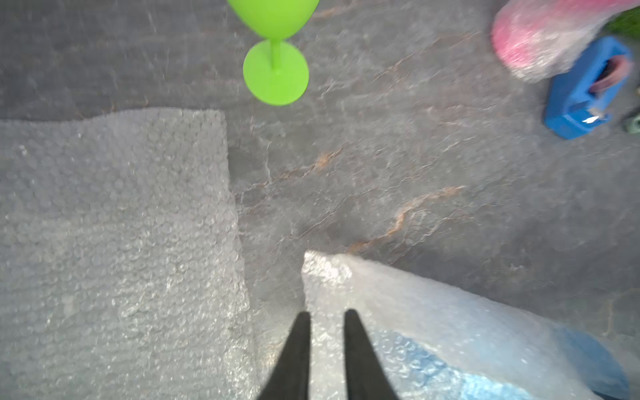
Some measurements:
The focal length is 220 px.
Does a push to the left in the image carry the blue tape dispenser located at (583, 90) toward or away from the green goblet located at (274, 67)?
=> Toward.
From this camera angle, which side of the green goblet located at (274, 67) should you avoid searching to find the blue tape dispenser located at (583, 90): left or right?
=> Left.
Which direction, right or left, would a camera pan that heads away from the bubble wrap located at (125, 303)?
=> Right.
